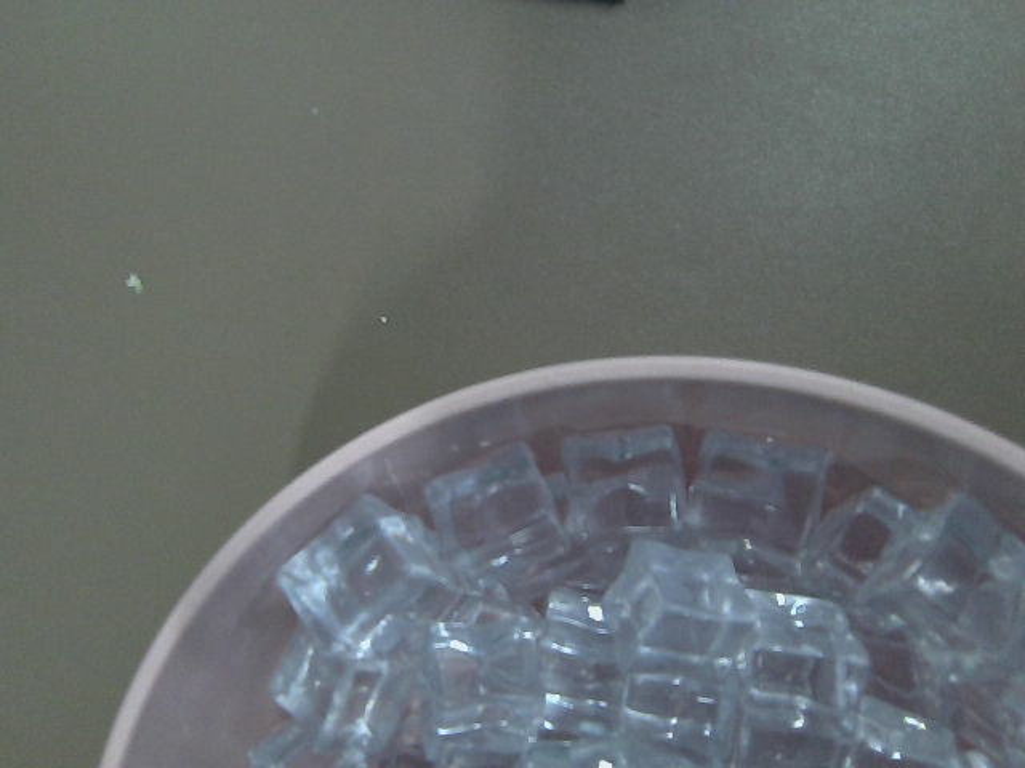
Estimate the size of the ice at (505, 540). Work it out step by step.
True size ≈ 3.4 cm
Opposite edges: (472, 465), (531, 598)
Size in the image = √((531 − 472)² + (598 − 465)²) = 145 px
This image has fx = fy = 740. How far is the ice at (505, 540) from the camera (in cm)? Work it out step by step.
Distance from the camera = focal length × true size ÷ size in the image = 740 × 3.4 ÷ 145 = 17.4 cm
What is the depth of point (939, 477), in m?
0.141
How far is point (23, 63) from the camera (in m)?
0.249
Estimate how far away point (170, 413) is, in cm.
23.7
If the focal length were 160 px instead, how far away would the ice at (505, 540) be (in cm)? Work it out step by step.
Distance from the camera = focal length × true size ÷ size in the image = 160 × 3.4 ÷ 145 = 3.8 cm
